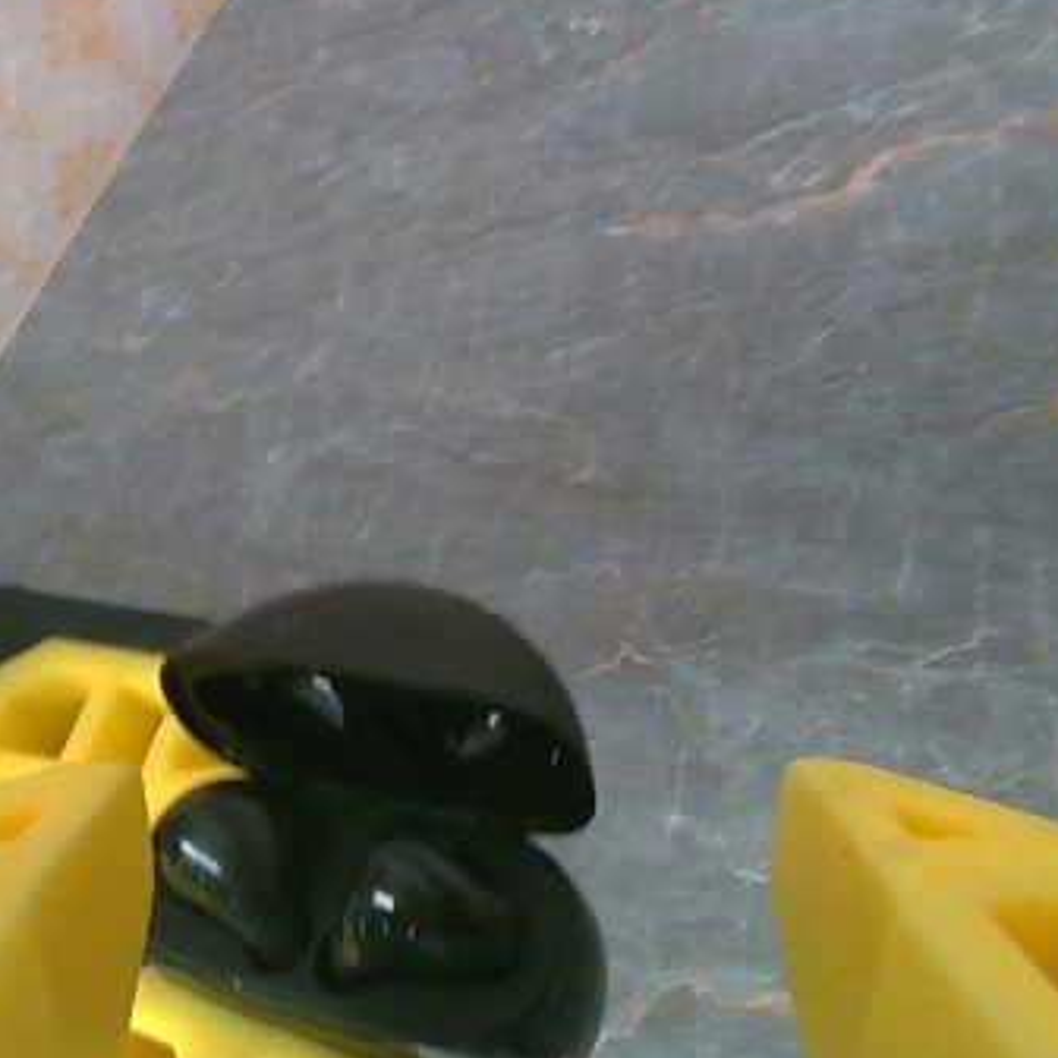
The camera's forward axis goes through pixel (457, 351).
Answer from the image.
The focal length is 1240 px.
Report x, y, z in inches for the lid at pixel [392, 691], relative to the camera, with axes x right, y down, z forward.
(-0.2, 1.3, 4.6)

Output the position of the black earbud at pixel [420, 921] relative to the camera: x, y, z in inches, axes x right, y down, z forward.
(-0.1, 2.0, 4.4)

